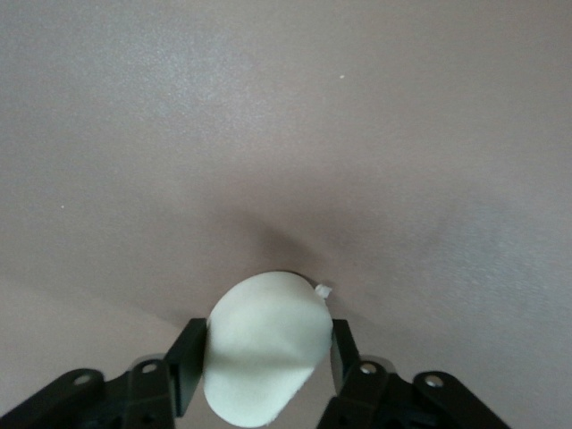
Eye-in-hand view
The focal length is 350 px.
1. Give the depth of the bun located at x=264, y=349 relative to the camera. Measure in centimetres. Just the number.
13.4
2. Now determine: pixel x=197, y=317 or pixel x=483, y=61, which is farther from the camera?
pixel x=197, y=317
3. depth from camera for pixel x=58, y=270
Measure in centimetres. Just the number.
16.9
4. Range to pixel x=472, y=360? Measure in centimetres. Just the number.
17.3
